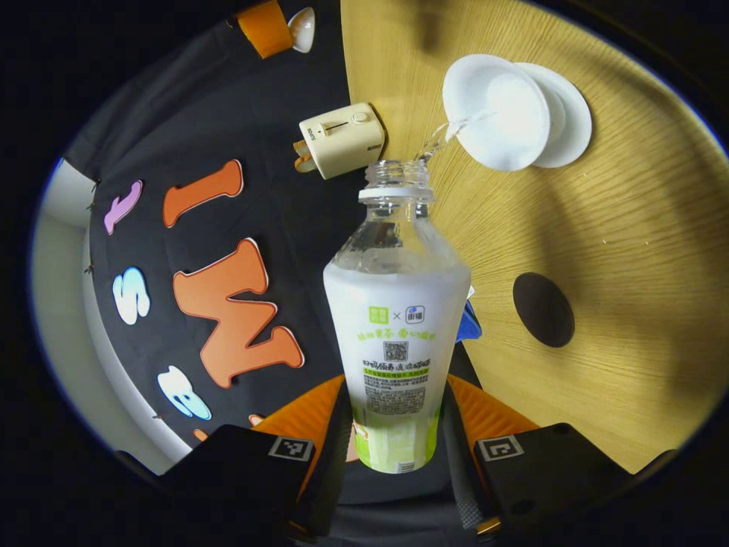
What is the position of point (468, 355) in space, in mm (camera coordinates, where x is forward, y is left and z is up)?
(518, -249, -228)

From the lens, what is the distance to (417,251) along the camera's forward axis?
0.08m

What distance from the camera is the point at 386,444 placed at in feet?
0.32

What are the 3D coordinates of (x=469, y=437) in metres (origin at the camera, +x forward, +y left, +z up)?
(0.069, -0.039, -0.074)

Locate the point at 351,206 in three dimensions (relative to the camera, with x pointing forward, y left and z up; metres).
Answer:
(0.537, 0.031, 0.174)

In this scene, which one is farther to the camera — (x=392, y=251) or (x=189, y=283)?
(x=189, y=283)

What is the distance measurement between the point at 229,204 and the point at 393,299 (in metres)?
0.57

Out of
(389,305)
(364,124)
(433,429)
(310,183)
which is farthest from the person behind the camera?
(310,183)

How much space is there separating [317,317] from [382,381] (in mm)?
547

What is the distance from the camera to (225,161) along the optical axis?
17.66 inches

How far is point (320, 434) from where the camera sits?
0.256ft

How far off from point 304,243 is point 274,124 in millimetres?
339

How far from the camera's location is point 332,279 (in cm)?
8.4

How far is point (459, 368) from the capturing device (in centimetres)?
52.2

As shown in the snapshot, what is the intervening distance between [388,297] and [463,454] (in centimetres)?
7.3

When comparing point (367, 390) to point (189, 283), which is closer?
point (367, 390)

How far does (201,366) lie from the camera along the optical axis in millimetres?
502

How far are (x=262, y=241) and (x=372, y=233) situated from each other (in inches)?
20.53

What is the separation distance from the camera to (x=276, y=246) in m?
0.55

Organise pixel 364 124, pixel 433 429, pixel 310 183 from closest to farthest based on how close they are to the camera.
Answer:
1. pixel 433 429
2. pixel 364 124
3. pixel 310 183

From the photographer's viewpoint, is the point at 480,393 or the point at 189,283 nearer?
the point at 480,393

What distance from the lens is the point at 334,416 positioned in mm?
93

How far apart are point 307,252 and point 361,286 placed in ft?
1.68
